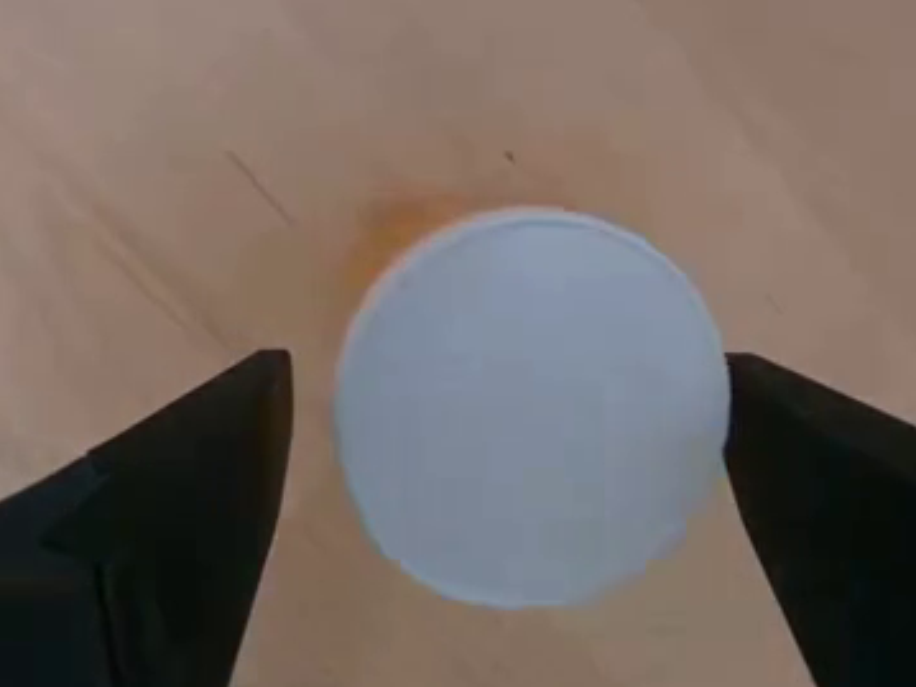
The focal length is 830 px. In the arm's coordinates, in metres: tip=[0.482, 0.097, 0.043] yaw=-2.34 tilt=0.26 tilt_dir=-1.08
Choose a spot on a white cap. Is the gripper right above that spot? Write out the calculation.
White cap: pixel (534, 394)
Spot straight below the gripper: (517, 381)
Error right in the image ≈ -0.001 m
Error up in the image ≈ 0.003 m
Image right, in the arm's axes = (cos(yaw), sin(yaw)) = (cos(-2.34), sin(-2.34)) = (-0.696, -0.718)
Image up, in the arm's axes = (-sin(yaw), cos(yaw)) = (0.718, -0.696)
Move = error right × image right + error up × image up = -0.001 × (-0.696, -0.718) + 0.003 × (0.718, -0.696) = (0.003, -0.001) m
Target = tip + move = (0.482, 0.097) + (0.003, -0.001) = (0.485, 0.096) m
Distance to move = √(0.003² + (-0.001)²) = 0.003 m
Lined up (within 0.02 m)? 0.003 < 0.02, so yes
